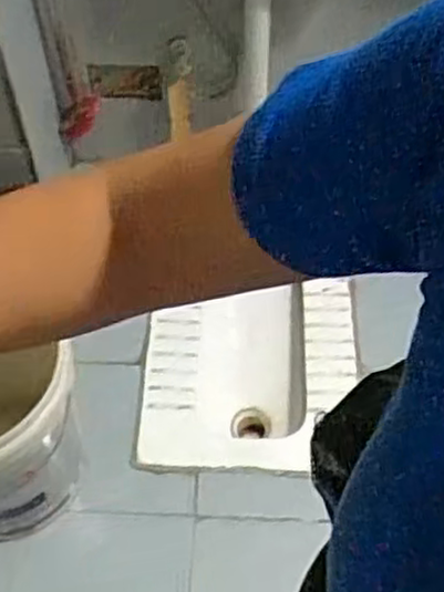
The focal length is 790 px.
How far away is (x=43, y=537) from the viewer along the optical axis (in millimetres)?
1412

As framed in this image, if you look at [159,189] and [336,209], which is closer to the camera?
[336,209]

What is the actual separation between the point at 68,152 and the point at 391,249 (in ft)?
5.516

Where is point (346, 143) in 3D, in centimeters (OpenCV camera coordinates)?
(4.9, -6.0, 30.8)

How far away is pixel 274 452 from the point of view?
152.2 centimetres

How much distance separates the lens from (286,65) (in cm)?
167.6

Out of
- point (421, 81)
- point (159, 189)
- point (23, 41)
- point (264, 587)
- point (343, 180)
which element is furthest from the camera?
point (23, 41)

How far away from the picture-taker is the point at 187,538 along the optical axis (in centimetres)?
143.0

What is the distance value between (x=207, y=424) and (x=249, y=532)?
258 mm

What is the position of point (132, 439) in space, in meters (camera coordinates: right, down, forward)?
(-0.174, 0.277, 1.568)

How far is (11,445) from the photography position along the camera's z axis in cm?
111.7

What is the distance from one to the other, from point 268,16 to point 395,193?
4.323 ft

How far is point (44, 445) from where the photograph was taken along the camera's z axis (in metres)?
1.162

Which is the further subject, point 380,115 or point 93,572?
point 93,572

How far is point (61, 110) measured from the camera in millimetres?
1761

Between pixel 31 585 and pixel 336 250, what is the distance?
120.2cm

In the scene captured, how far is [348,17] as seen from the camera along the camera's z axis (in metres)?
1.636

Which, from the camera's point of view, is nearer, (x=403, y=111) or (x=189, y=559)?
(x=403, y=111)

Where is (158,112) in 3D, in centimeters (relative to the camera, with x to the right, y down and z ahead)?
(-15.4, -44.9, 190.8)

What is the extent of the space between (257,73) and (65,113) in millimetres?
448

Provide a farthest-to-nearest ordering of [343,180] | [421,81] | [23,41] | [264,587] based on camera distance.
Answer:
[23,41] > [264,587] > [343,180] > [421,81]

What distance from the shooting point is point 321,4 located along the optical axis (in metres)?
1.571

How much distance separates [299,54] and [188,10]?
27.9 cm
